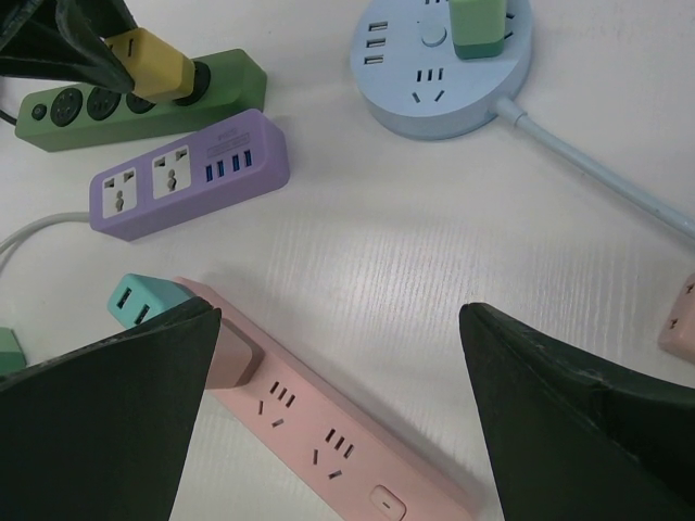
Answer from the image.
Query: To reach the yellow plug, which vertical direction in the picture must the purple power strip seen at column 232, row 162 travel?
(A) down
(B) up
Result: (B) up
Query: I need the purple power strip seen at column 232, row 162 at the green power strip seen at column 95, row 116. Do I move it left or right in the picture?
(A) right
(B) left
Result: (B) left
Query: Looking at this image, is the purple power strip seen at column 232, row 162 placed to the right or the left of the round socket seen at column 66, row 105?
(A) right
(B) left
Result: (A) right
